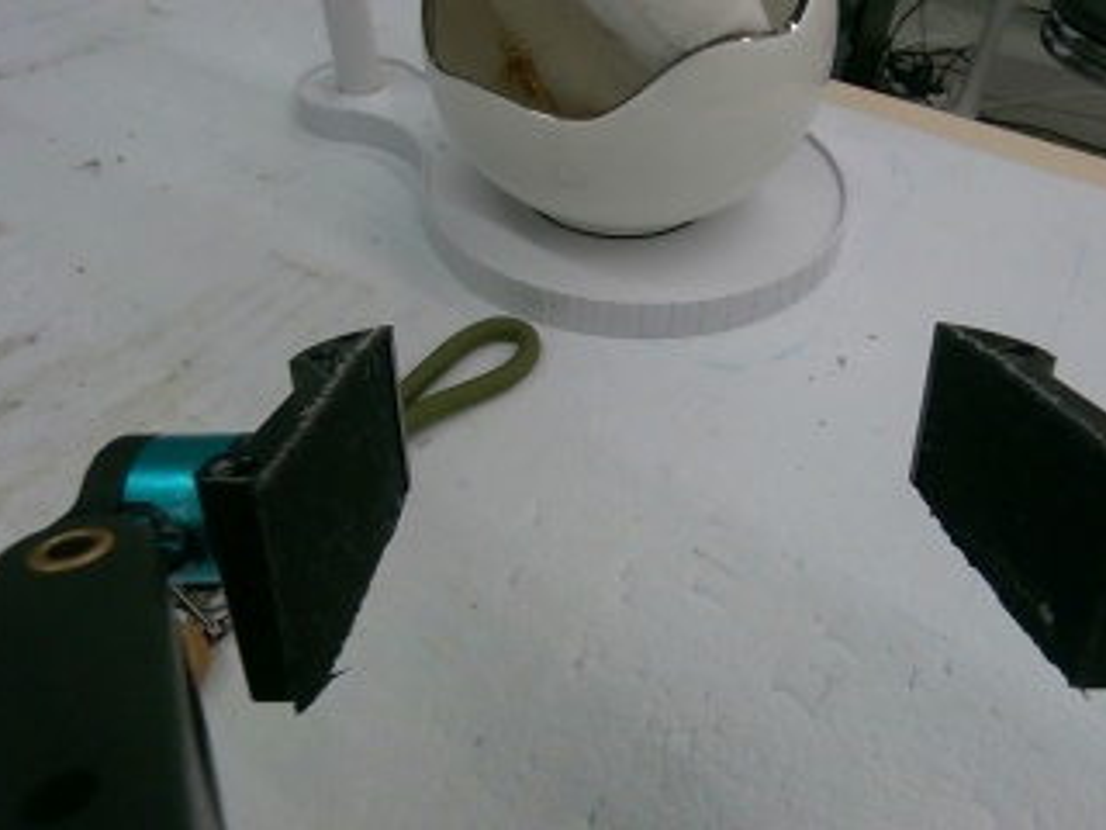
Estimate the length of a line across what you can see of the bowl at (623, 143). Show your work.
Actual size ≈ 11.5 cm
Opposite edges: (444, 117), (810, 117)
Apparent size = 810 - 444 = 366 px
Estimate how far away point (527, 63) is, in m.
0.29
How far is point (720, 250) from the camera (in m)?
0.26
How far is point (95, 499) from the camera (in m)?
0.08
